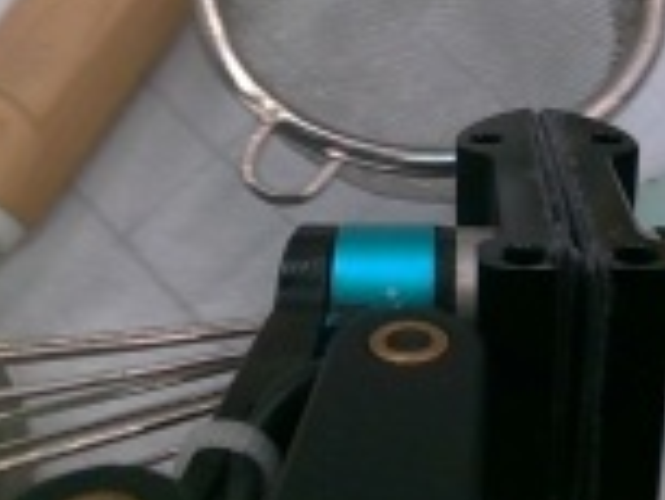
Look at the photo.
Of the two, the surface at (284, 406) and the surface at (158, 354), the farther is the surface at (158, 354).
Weighing the surface at (262, 97) against the surface at (284, 67) for camera distance, the nearer is the surface at (262, 97).
The surface at (189, 358) lies at roughly 0.132m from the camera.
The surface at (262, 97) lies at a distance from the surface at (284, 406) of about 0.064m.
The estimated depth of the surface at (484, 306) from the camera is 0.077m.
The distance from the camera to the surface at (536, 280) comes out to 0.076m.
